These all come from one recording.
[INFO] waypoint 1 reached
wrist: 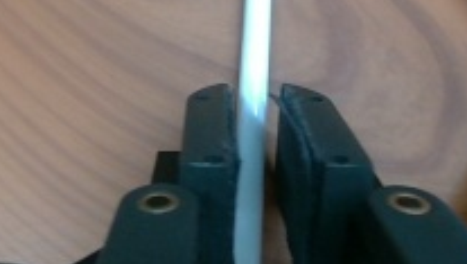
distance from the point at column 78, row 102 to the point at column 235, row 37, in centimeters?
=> roughly 4.1 centimetres
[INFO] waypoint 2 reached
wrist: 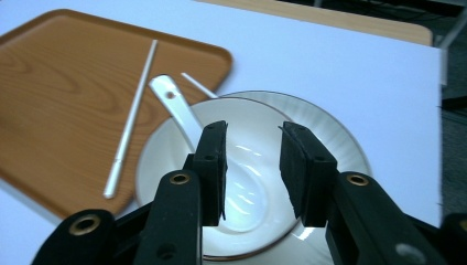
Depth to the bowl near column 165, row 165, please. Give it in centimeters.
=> 17.9 centimetres, roughly.
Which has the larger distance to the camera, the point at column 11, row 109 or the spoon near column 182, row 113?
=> The point at column 11, row 109 is the farther one.
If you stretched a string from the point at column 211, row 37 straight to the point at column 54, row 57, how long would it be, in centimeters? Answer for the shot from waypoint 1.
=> Estimated: 3.8 centimetres.
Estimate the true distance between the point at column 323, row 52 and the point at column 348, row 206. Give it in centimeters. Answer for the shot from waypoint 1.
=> roughly 5.6 centimetres
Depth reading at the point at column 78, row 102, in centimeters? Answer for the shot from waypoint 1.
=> Close to 11.2 centimetres.
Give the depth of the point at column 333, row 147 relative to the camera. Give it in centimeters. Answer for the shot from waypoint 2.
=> The point at column 333, row 147 sits about 21.6 centimetres away.
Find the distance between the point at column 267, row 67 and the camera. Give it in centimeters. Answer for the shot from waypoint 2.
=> It's roughly 32.0 centimetres from the lens.
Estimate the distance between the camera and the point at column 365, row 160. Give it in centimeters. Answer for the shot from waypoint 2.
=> About 19.2 centimetres.
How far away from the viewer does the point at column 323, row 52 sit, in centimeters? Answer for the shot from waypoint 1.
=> Estimated at 12.2 centimetres.
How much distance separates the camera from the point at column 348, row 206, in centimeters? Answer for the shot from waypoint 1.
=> The camera is 7.4 centimetres from the point at column 348, row 206.
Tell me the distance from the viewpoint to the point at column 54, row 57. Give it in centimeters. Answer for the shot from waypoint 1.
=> I'd say 11.4 centimetres.
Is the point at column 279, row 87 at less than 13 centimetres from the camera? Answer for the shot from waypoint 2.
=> Nope
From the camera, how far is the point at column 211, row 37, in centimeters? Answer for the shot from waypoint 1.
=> Close to 11.9 centimetres.
